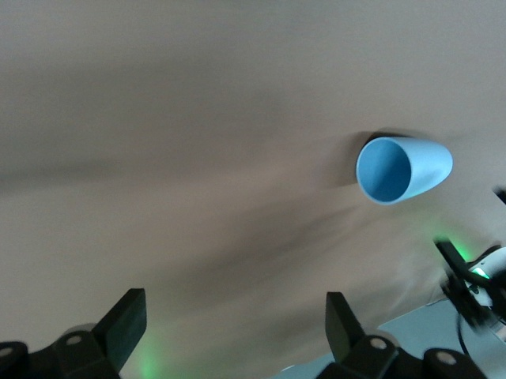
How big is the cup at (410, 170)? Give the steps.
Physical span ≈ 12.4 cm
Endpoints: (356, 170), (451, 170)
Apparent span = 451 - 356 = 95 px
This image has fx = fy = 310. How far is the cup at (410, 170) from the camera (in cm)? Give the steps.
Distance from the camera = focal length · physical span / apparent span = 310 · 12.4 / 95 = 40.5 cm
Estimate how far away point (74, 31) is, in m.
0.193
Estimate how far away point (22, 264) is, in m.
0.281
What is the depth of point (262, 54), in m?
0.253
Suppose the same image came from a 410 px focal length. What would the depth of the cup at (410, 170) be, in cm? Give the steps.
Distance from the camera = focal length · physical span / apparent span = 410 · 12.4 / 95 = 53.5 cm
